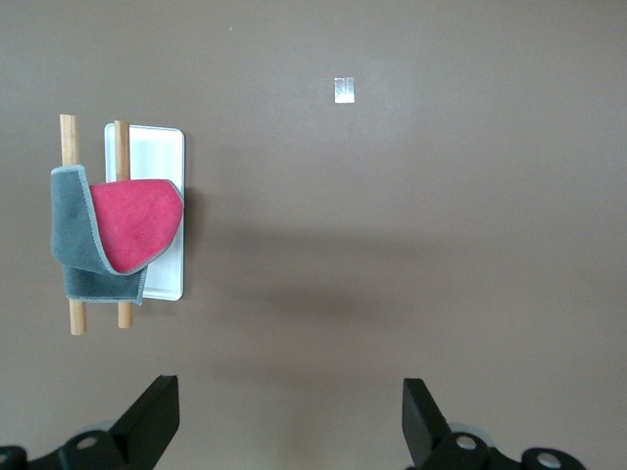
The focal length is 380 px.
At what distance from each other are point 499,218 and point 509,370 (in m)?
0.23

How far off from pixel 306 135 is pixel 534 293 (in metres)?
0.39

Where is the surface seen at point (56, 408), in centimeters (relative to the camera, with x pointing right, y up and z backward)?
(-42.2, -27.5, -61.1)

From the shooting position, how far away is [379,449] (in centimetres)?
59.4

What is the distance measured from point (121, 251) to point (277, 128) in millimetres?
244

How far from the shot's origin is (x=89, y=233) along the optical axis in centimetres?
39.0

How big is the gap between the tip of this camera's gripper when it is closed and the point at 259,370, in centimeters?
44.1

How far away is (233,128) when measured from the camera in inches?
19.88

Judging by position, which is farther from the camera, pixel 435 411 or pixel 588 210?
pixel 588 210

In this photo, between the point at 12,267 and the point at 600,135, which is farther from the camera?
the point at 12,267

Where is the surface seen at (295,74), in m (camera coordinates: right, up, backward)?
(-0.027, 0.212, -0.487)

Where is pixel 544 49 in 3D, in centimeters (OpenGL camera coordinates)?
(28.1, 23.5, -46.5)

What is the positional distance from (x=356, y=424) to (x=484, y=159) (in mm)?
433

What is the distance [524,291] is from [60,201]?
0.58 m

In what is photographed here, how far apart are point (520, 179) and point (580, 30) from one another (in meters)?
0.19

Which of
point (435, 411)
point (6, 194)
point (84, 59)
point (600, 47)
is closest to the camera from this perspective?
point (435, 411)

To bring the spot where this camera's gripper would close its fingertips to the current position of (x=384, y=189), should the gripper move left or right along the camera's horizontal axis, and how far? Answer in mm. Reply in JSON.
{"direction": "right", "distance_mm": 102}

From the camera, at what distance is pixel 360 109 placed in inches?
19.34

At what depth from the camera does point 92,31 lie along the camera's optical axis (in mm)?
489

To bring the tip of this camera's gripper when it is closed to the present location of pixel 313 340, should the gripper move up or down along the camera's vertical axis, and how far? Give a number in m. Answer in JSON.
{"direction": "down", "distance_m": 0.087}

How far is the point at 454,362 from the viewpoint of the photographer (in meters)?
0.56

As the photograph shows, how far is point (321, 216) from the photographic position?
52.3cm

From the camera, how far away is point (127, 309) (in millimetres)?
452

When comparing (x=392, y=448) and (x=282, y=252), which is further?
(x=392, y=448)

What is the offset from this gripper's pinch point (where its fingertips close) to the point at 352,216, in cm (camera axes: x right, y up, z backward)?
(5.9, 9.3, -35.6)

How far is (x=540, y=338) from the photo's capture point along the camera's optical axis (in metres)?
0.54

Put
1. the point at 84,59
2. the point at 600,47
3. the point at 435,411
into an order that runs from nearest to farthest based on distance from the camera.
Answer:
the point at 435,411 < the point at 600,47 < the point at 84,59
